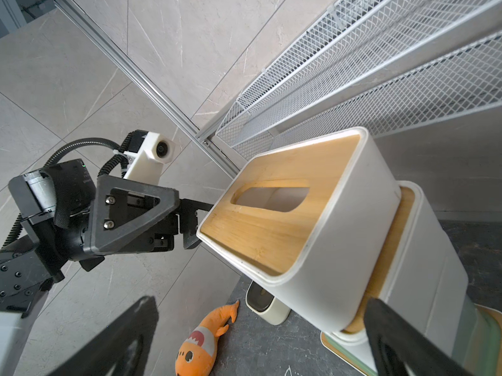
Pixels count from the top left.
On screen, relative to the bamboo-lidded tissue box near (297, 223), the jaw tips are lower.
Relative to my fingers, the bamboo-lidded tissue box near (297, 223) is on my right.
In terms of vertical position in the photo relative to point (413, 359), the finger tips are further up.
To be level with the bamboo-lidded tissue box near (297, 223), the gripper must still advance 5.1cm.
